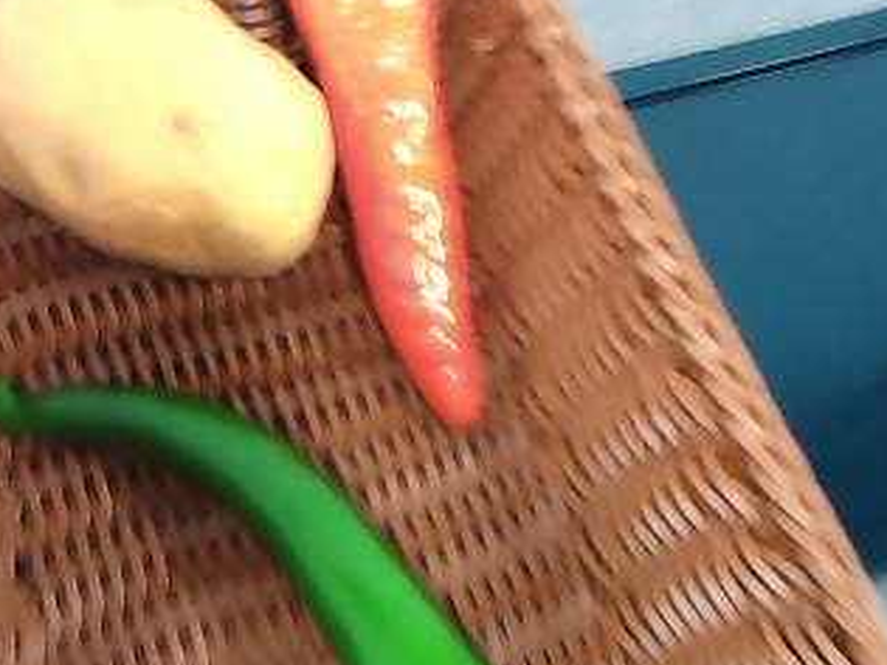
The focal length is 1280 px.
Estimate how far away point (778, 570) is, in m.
0.274
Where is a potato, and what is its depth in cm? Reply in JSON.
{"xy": [133, 114], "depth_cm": 28.6}
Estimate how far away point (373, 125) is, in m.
0.302
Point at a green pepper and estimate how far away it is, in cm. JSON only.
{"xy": [333, 581], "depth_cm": 27.7}
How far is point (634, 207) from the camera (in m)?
0.294
